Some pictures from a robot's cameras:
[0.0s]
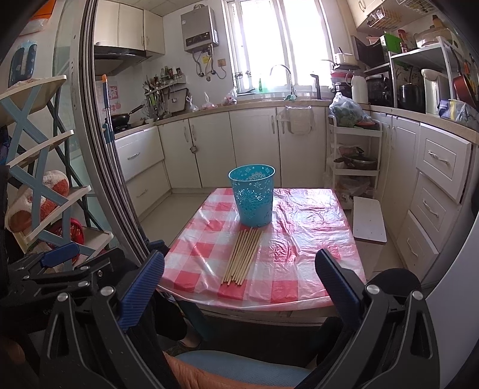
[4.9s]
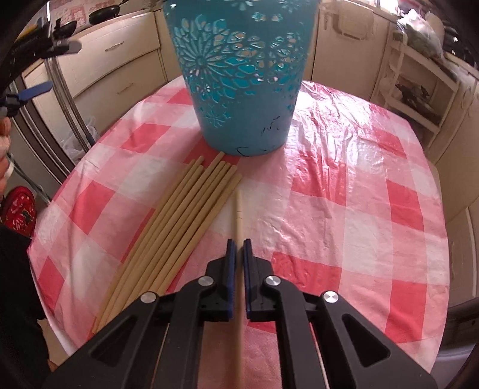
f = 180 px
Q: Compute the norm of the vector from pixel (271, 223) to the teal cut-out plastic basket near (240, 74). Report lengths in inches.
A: 4.4 inches
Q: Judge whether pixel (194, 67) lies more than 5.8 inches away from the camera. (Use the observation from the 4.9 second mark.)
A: no
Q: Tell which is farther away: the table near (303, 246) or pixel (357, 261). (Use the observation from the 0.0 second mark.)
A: the table near (303, 246)
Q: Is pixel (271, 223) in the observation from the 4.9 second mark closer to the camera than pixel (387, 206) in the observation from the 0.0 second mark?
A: yes
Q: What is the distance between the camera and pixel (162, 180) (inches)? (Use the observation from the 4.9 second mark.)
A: 6.6 inches
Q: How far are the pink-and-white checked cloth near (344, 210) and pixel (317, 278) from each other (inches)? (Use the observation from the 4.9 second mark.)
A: 2.6 inches
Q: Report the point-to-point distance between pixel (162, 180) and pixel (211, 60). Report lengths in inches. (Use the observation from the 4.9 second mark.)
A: 4.6 inches
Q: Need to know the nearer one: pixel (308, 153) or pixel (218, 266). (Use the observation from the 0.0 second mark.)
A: pixel (218, 266)
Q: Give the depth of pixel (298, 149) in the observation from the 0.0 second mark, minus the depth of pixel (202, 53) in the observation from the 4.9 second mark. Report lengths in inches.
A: 48.2 inches
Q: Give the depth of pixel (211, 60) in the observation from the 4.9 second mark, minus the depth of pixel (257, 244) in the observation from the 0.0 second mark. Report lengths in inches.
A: -14.9 inches
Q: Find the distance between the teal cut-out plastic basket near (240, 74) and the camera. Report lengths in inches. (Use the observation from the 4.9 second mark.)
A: 4.1 inches
